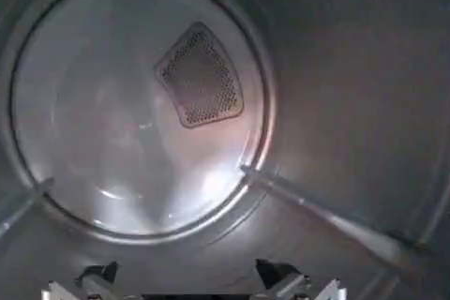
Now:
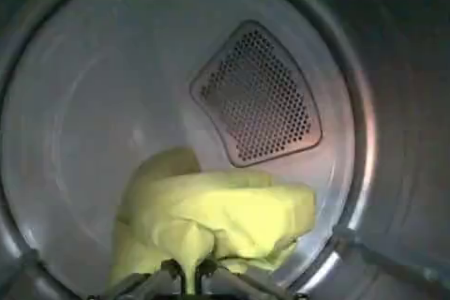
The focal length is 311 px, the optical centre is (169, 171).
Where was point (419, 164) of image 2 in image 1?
[294, 129]
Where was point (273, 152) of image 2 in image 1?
[210, 118]
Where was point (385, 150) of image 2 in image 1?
[280, 119]
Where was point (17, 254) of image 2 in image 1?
[29, 186]
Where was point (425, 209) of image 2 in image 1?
[293, 156]
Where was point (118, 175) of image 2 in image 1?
[101, 132]
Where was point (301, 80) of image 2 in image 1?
[231, 68]
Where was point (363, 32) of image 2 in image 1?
[269, 40]
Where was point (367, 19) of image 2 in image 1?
[271, 32]
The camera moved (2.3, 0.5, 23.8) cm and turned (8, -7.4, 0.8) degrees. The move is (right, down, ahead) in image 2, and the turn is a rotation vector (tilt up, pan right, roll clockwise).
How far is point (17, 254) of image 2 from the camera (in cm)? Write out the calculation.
Match in image 1: (29, 186)
Lens distortion: small
Without the rotation = (29, 186) rotated by (-8, 7.4, -0.8) degrees = (74, 230)
Shift in x = 74 − 17 = 57 px
Pixels from centre = 74 − 169 = -95 px
Depth = (focal length × move right − pixels from centre × move ahead) / shift = (311 × 2.3 − (-95) × 23.8) / 57 = (715.3 − (-2261)) / 57 = 2976.3 / 57 = 52.2 cm
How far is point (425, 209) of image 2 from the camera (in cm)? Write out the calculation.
Match in image 1: (293, 156)
Lens distortion: small
Without the rotation = (293, 156) rotated by (-8, 7.4, -0.8) degrees = (343, 198)
Shift in x = 343 − 425 = -82 px
Pixels from centre = 343 − 169 = 174 px
Depth = (focal length × move right − pixels from centre × move ahead) / shift = (311 × 2.3 − 174 × 23.8) / (-82) = (715.3 − 4141.2) / (-82) = -3425.9 / (-82) = 41.8 cm
